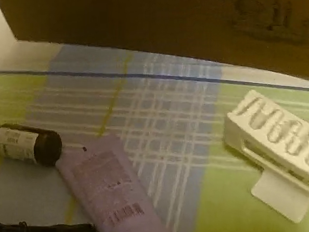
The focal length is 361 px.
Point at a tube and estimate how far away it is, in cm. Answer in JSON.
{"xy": [121, 213], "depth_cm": 18.4}
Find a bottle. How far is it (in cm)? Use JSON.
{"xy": [26, 142], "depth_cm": 22.8}
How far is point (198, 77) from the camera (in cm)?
26.5
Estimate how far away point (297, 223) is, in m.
0.188
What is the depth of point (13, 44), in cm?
33.5
